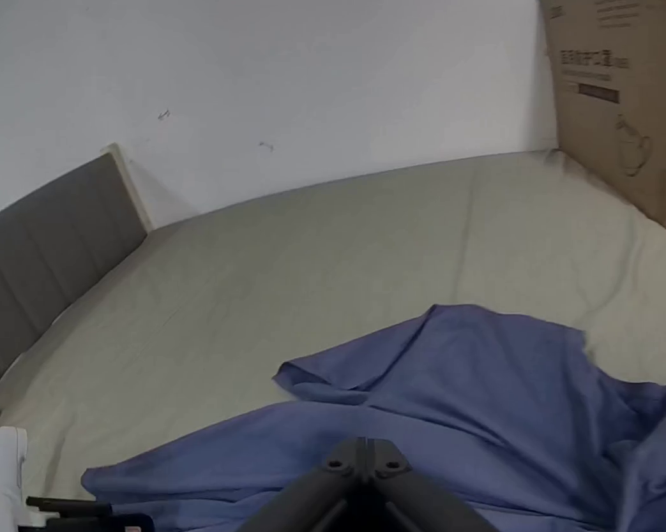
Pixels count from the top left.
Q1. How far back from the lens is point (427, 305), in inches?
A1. The camera is 18.2 inches from point (427, 305).

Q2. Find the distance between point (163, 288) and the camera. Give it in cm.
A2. Point (163, 288) sits about 77.3 centimetres away.

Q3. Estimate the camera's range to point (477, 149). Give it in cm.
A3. 103.0 centimetres from the camera.

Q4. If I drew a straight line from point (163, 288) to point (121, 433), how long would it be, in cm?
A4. Estimated: 42.4 centimetres.

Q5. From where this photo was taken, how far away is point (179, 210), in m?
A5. Roughly 1.322 metres from the viewpoint.

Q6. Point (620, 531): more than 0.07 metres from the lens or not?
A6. yes

